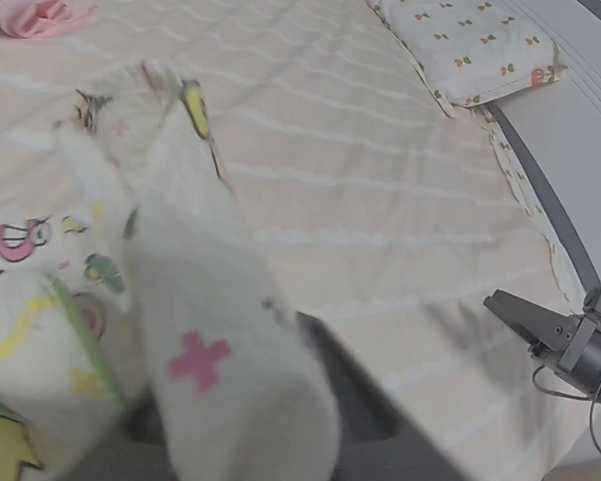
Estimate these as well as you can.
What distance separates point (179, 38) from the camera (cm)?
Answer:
Approximately 37.3cm.
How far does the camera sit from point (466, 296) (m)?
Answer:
Looks like 0.431m.
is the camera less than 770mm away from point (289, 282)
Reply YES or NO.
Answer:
YES.
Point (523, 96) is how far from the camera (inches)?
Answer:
The depth is 31.4in.
